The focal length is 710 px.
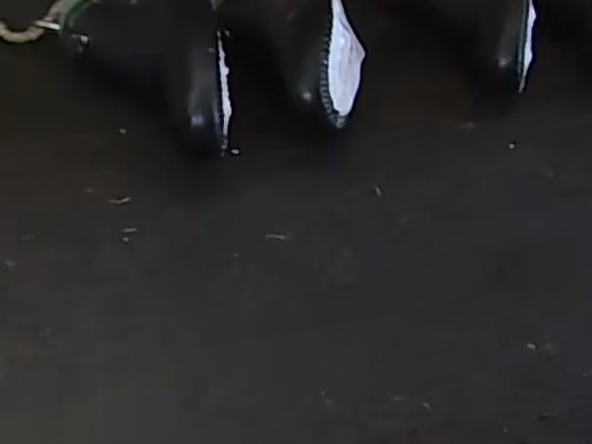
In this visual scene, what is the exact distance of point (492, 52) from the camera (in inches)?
21.47

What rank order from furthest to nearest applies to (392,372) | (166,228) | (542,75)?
(542,75)
(166,228)
(392,372)

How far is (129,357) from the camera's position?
35.8 centimetres

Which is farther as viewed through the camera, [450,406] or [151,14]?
[151,14]

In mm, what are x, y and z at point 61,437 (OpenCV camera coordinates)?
(-109, 100, 324)

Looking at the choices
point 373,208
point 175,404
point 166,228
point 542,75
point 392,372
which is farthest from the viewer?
point 542,75

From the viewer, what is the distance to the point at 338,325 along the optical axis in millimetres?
399

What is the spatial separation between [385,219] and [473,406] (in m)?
0.13

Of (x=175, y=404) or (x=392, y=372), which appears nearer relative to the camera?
(x=175, y=404)

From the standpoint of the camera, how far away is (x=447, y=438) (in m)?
0.36

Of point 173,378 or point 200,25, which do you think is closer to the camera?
point 173,378

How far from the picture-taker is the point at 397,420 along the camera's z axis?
1.206 feet

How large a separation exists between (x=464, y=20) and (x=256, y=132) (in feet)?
0.65

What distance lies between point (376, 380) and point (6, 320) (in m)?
0.19

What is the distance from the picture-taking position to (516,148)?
1.770 feet

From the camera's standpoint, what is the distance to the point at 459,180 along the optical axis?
50.4 centimetres

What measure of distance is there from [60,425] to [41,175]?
0.18 meters

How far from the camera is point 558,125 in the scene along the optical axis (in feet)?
1.94

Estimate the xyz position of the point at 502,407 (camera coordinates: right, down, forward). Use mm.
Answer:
(100, 92, 380)

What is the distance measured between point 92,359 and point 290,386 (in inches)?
3.95

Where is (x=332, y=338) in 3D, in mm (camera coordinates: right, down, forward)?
(18, 62, 392)

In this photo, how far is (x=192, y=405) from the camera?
0.35m

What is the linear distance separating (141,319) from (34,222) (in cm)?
9.7
